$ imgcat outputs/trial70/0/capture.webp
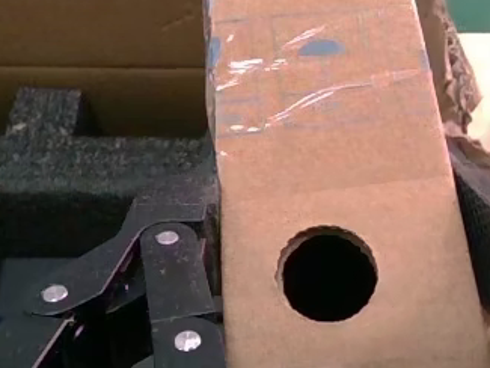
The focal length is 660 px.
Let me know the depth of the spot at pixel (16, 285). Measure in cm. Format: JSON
{"result_cm": 42}
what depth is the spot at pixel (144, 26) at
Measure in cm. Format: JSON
{"result_cm": 39}
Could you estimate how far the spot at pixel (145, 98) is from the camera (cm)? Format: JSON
{"result_cm": 44}
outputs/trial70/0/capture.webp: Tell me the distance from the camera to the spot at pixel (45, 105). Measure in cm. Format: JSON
{"result_cm": 41}
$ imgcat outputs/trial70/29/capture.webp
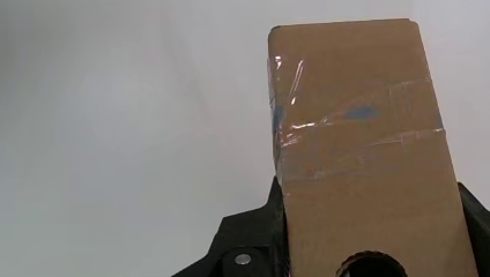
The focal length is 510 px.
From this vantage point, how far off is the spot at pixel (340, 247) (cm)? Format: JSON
{"result_cm": 13}
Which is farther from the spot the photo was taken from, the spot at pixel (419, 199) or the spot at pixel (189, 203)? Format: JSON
{"result": "spot at pixel (189, 203)"}
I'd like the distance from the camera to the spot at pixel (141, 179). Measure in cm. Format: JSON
{"result_cm": 39}
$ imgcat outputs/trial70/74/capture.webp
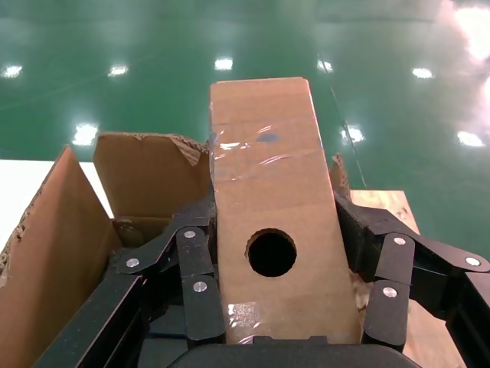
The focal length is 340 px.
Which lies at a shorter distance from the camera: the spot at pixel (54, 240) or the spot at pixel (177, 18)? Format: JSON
{"result": "spot at pixel (54, 240)"}
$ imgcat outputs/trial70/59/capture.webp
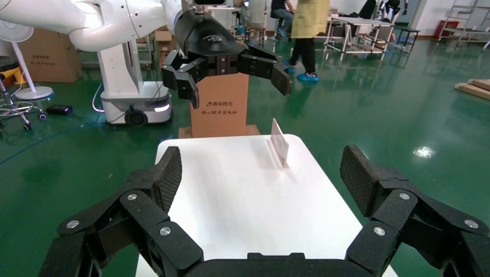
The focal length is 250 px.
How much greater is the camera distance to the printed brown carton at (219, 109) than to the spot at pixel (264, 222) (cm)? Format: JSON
{"result_cm": 97}
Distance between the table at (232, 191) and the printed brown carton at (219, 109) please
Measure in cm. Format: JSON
{"result_cm": 95}
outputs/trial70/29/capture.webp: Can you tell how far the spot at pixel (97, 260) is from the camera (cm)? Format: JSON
{"result_cm": 37}
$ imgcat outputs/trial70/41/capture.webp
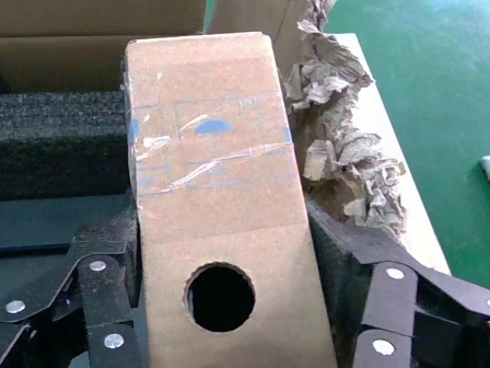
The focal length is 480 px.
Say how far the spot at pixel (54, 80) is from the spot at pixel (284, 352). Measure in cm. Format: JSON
{"result_cm": 32}
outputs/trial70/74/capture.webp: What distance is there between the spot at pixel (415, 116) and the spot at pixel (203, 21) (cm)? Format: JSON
{"result_cm": 150}
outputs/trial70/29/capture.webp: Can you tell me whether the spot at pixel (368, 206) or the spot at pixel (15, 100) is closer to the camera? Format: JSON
{"result": "spot at pixel (368, 206)"}
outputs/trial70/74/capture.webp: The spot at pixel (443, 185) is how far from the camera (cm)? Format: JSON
{"result_cm": 159}
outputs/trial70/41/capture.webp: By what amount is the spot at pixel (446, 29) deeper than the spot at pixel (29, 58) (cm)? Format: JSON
{"result_cm": 125}
